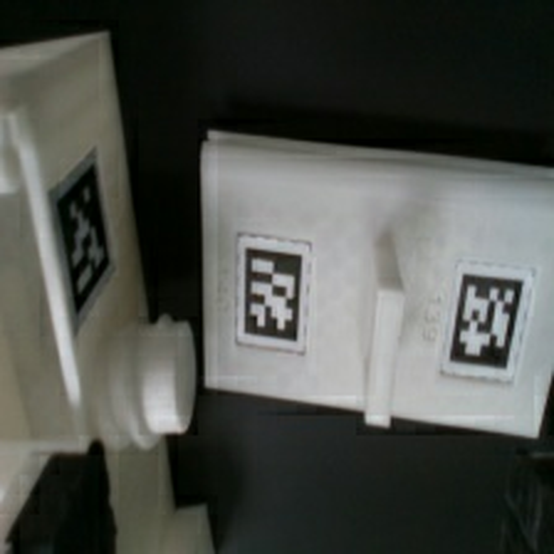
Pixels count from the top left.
Q: Is point (270, 458) less than 7cm out from the lens? Return JSON.
A: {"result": false}
Q: camera to the raised rib at (396, 322) distance pls
Answer in centimeters. Return JSON.
A: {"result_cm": 11.9}
Q: Let me know the depth of the round peg at (154, 384). Answer in centimeters. Return JSON.
A: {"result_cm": 12.2}
Q: Checking: how far is point (468, 159) from my camera right now, in centimeters? Return JSON.
A: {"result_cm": 13.1}
Q: Please tell me the depth of point (199, 387) as seen from the camera. Answer in centimeters. Return JSON.
A: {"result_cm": 16.8}
Q: From where this photo was taken, how far away is point (325, 201), in centimeters? Return JSON.
A: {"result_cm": 13.1}
Q: how far is it point (270, 458) to the raised rib at (396, 322)
Answer in centimeters. Return JSON.
A: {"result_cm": 7.8}
